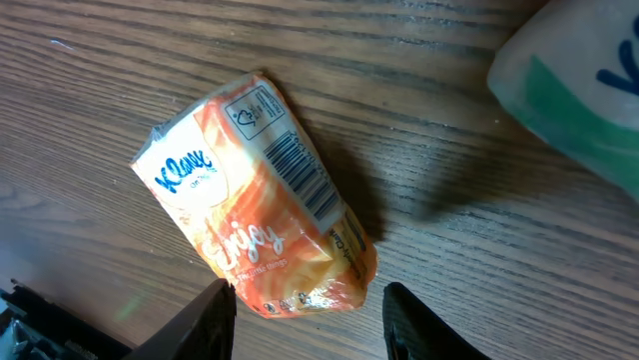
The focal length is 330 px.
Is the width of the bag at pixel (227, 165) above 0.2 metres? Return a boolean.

False

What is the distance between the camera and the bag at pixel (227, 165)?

About 9.1 centimetres

